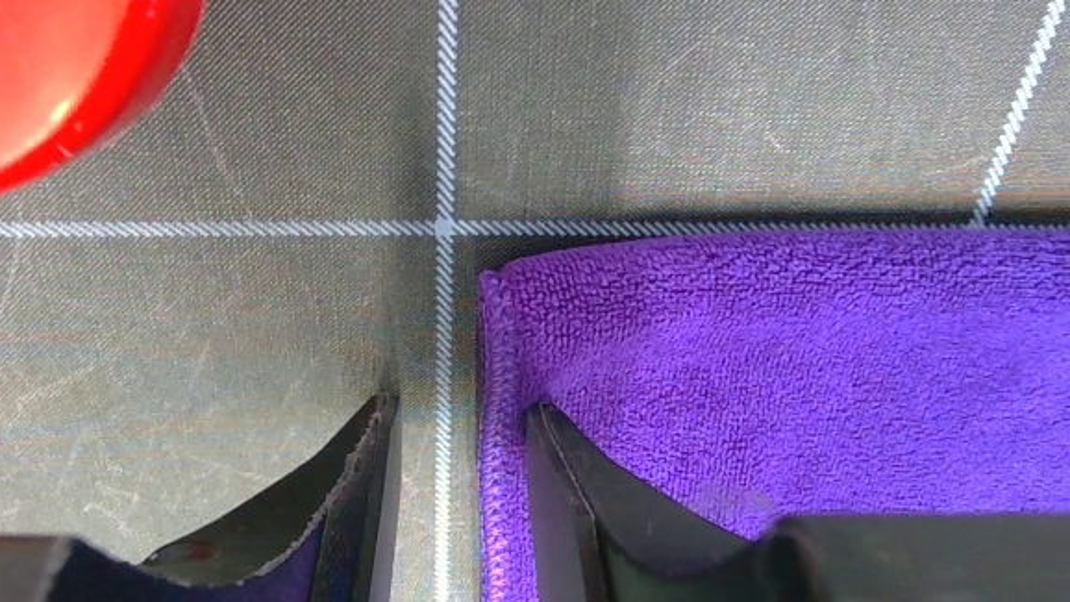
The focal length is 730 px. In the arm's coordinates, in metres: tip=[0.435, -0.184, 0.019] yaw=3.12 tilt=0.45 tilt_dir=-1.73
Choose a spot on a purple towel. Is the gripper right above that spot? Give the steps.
Purple towel: at (771, 375)
Going straight down, the gripper lands at: (462, 407)
Gap right in the picture ≈ 0.064 m
Gap up in the picture ≈ 0.008 m
Picture right, in the arm's axes = (cos(yaw), sin(yaw)) = (cos(3.12), sin(3.12)) = (-1.000, 0.022)
Picture up, in the arm's axes = (-sin(yaw), cos(yaw)) = (-0.022, -1.000)
Move = gap right × picture right + gap up × picture up = 0.064 × (-1.000, 0.022) + 0.008 × (-0.022, -1.000) = (-0.064, -0.007) m
Goal = tip + move = (0.435, -0.184) + (-0.064, -0.007) = (0.371, -0.191) m
Distance to move = √((-0.064)² + (-0.007)²) = 0.064 m
Lined up (within 0.02 m)? 0.064 ≥ 0.02, so no
